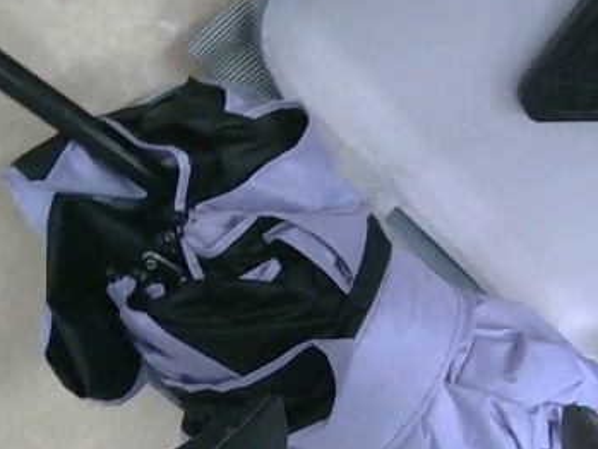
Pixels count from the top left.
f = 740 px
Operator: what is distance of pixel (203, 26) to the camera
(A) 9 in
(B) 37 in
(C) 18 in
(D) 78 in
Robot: A
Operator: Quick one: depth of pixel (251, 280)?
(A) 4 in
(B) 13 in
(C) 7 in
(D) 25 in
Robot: C
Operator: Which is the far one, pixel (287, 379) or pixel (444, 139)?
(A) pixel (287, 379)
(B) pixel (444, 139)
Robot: B
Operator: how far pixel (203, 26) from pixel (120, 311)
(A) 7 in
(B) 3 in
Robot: B
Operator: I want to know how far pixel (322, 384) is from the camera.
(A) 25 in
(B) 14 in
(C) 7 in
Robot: C
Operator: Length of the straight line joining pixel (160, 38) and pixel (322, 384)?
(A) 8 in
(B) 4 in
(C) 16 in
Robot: B
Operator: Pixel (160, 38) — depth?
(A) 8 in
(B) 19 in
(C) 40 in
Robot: A
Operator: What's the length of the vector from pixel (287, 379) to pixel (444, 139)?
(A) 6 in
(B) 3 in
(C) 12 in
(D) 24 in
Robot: B
